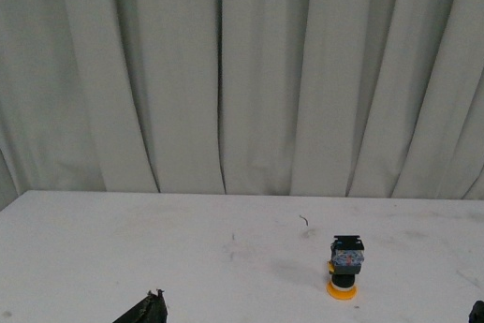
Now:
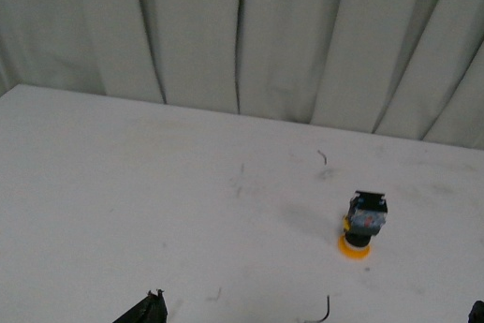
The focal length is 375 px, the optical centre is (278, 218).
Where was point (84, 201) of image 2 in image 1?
[91, 278]
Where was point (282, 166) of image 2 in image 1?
[268, 231]
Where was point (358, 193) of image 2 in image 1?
[336, 237]
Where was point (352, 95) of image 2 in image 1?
[322, 165]
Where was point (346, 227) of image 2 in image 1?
[331, 270]
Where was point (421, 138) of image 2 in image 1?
[389, 195]
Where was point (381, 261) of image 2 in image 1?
[368, 299]
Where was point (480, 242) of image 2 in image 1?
[456, 274]
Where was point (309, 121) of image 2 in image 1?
[288, 192]
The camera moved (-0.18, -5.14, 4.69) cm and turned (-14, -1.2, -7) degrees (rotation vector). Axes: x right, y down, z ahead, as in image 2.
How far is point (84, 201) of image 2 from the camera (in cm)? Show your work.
Match in image 1: (91, 278)
Lens distortion: small
Corrected for the turn = (91, 278) rotated by (14, 1.2, 7) degrees = (101, 163)
Shift in y = 163 − 201 = -38 px
Pixels from centre = 163 − 218 = -55 px
Depth = (focal length × move down − pixels from centre × move ahead) ÷ shift = (375 × (-5.14) − (-55) × 4.69) ÷ (-38) = (-1927.5 − (-257.95)) ÷ (-38) = -1669.55 ÷ (-38) = 43.9 cm
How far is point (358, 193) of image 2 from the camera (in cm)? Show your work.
Match in image 1: (336, 237)
Lens distortion: small
Corrected for the turn = (336, 237) rotated by (14, 1.2, 7) degrees = (348, 152)
Shift in y = 152 − 193 = -41 px
Pixels from centre = 152 − 218 = -66 px
Depth = (focal length × move down − pixels from centre × move ahead) ÷ shift = (375 × (-5.14) − (-66) × 4.69) ÷ (-41) = (-1927.5 − (-309.54)) ÷ (-41) = -1617.96 ÷ (-41) = 39.5 cm
